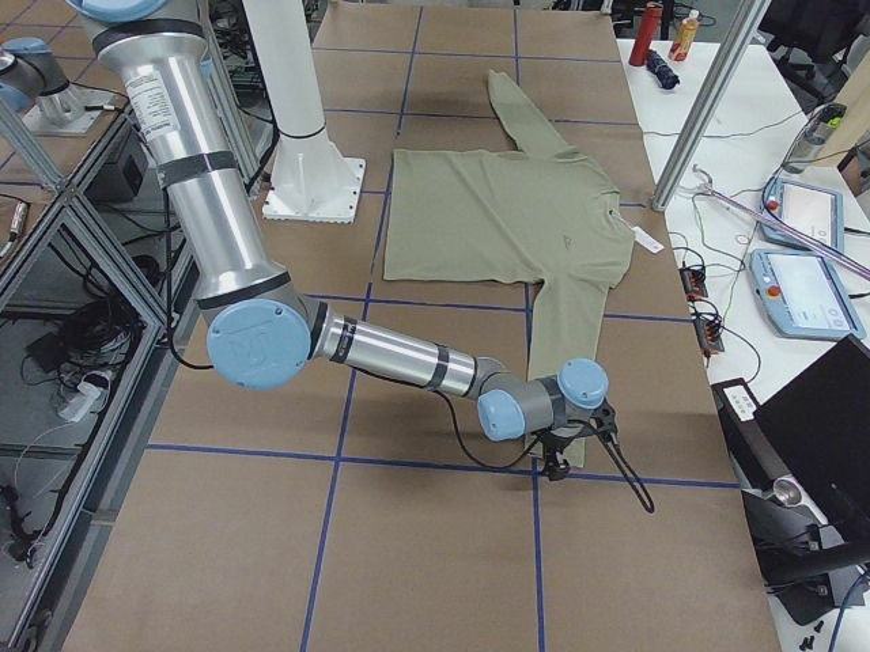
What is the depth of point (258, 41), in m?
1.078
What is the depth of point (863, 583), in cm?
96.2
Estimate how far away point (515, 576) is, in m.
0.899
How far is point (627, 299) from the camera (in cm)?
126.1
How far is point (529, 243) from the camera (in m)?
1.360
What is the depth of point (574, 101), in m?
1.766
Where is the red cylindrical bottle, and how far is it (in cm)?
(647, 30), 196.4 cm
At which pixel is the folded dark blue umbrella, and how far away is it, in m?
(655, 63), 2.044 m
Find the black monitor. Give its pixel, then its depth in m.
(806, 446), 0.903 m
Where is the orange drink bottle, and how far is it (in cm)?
(685, 35), 204.1 cm
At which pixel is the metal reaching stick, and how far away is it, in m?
(729, 204), 1.605 m
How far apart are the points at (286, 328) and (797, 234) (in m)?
1.544
